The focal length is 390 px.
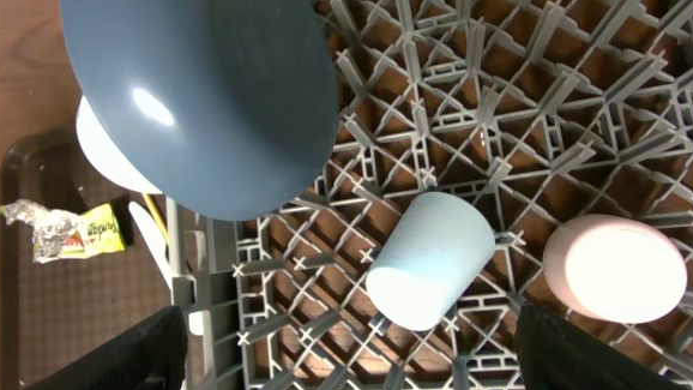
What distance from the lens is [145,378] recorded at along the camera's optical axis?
0.243ft

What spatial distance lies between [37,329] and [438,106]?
52.9cm

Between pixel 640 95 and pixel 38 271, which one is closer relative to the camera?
pixel 640 95

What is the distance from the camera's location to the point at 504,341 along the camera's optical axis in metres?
0.333

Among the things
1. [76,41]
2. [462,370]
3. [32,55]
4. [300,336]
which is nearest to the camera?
[76,41]

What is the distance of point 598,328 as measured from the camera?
12.52 inches

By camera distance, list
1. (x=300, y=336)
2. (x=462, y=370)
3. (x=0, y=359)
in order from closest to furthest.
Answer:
1. (x=462, y=370)
2. (x=300, y=336)
3. (x=0, y=359)

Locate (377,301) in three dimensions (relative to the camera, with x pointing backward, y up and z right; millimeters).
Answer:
(-282, -77, 22)

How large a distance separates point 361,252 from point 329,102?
0.513 ft

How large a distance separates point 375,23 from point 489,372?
347 mm

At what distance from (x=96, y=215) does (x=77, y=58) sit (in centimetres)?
34.2

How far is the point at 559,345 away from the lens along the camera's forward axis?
2.81 inches

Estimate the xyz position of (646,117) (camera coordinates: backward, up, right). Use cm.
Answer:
(-31.5, 6.4, 24.7)

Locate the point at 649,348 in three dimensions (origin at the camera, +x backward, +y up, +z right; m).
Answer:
(-0.308, -0.123, 0.243)

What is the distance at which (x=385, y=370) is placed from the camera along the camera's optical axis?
0.360 m

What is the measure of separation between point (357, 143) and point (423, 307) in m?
0.176

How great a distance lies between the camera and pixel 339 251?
1.259ft

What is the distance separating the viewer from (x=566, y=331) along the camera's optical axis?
0.074m

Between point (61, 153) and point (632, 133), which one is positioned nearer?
point (632, 133)

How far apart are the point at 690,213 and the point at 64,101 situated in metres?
0.679

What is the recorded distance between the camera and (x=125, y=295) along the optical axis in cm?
44.1

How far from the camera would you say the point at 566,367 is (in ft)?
0.227

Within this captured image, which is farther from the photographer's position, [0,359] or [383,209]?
[0,359]
